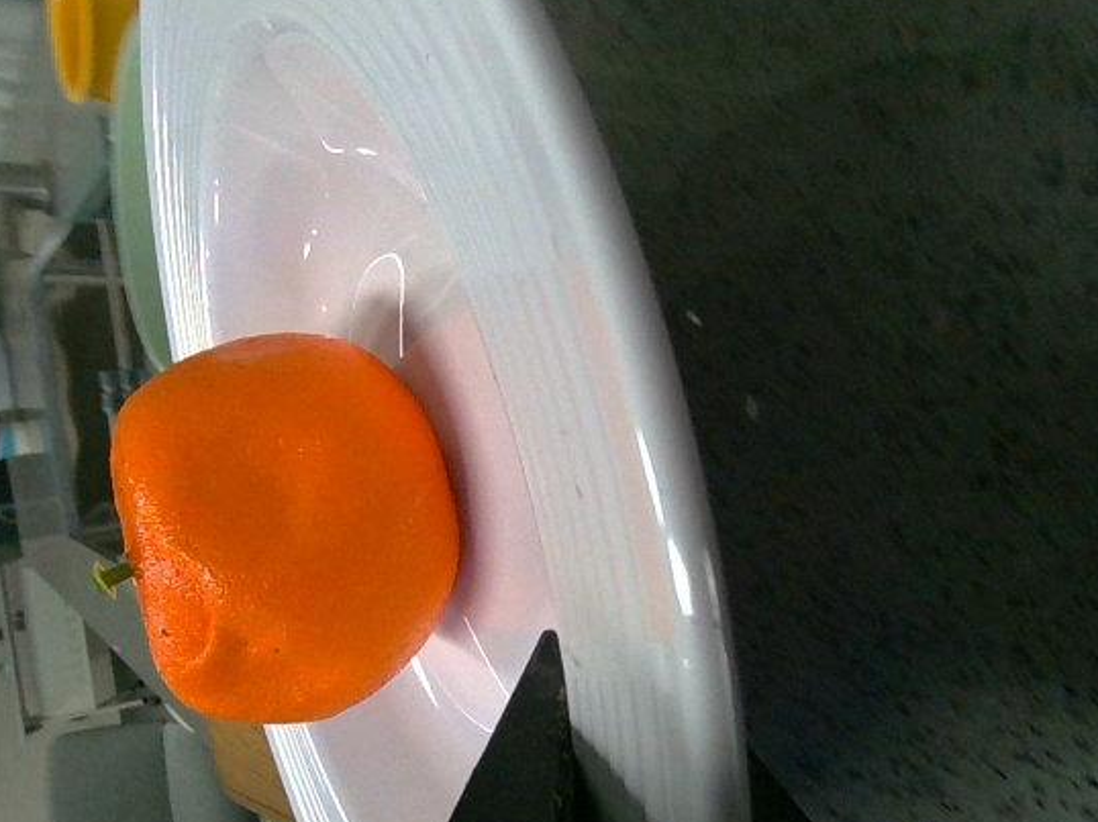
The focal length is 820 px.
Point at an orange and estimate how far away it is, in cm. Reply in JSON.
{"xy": [280, 521], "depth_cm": 12.8}
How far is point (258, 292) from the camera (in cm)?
20.1
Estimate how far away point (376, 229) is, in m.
0.160
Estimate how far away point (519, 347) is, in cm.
6.9
